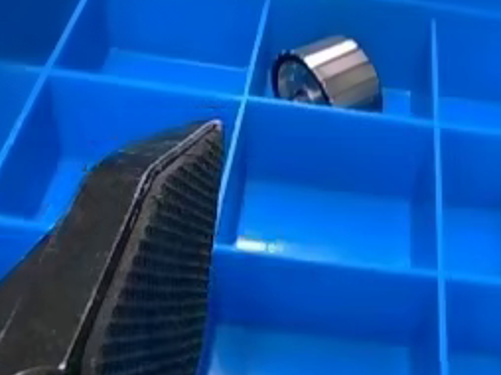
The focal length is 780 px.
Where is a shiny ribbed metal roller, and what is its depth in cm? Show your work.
Location: (328, 72)
Edges: (275, 66), (377, 75)
Size in pixels = √((377 − 275)² + (75 − 66)²) = 102 px
Actual size ≈ 3.0 cm
Distance = focal length × actual size ÷ size in pixels = 780 × 3.0 ÷ 102 = 22.9 cm
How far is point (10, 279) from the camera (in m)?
0.068
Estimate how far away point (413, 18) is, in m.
0.238
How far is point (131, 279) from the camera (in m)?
0.069
